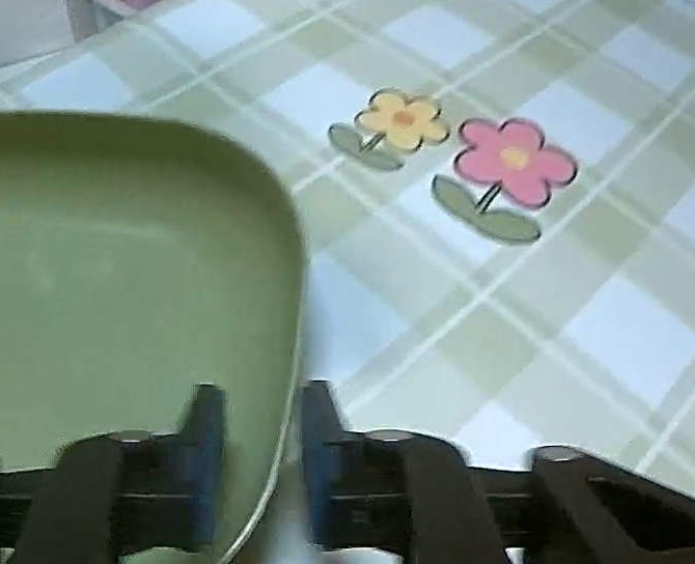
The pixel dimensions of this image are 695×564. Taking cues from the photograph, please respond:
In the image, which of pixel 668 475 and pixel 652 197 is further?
pixel 652 197

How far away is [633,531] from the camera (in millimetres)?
79

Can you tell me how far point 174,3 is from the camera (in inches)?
12.47

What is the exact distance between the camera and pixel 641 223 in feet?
0.824

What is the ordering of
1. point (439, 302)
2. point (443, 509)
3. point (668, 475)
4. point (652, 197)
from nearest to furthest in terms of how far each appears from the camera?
point (443, 509), point (668, 475), point (439, 302), point (652, 197)

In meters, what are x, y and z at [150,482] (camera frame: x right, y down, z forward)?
(-0.023, 0.025, 0.090)

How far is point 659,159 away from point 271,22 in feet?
0.540

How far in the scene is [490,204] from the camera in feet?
0.830

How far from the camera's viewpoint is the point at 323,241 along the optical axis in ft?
0.792

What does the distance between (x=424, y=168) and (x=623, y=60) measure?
11.4 centimetres

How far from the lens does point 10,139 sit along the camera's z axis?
0.658 feet

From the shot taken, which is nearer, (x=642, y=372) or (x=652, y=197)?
(x=642, y=372)

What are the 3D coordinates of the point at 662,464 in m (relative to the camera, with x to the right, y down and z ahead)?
(0.088, 0.052, 0.201)

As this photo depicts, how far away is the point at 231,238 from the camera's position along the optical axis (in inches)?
7.95

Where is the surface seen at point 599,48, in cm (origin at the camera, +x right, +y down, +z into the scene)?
(10.9, -9.7, 30.9)

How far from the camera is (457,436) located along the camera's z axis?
20.4cm

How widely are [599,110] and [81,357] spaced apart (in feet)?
0.683

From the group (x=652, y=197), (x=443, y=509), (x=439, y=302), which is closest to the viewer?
(x=443, y=509)

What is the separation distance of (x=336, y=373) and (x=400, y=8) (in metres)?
0.176

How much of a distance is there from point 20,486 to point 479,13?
0.290 metres

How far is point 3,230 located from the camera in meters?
0.205

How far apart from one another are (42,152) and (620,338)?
177 millimetres
